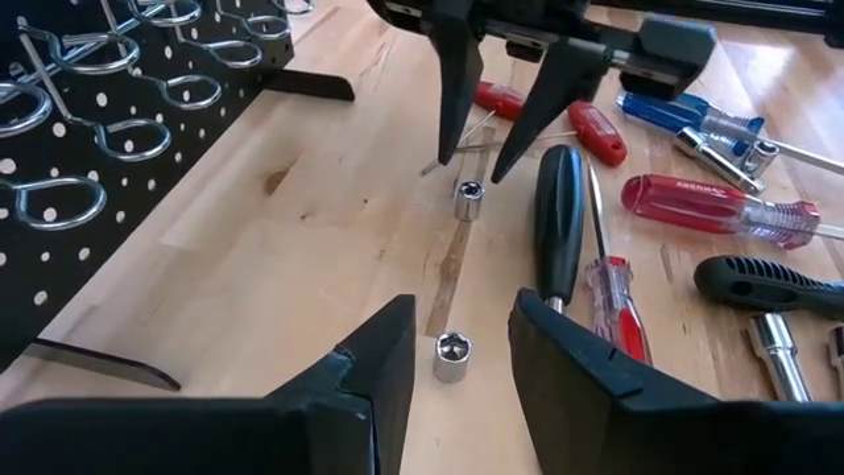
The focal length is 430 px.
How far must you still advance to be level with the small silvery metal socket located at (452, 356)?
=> 2.4 in.
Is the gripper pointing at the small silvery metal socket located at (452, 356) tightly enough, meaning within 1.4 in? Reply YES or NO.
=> NO.
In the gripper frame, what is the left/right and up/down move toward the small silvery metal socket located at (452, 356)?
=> 0.1 in right; 2.2 in down.
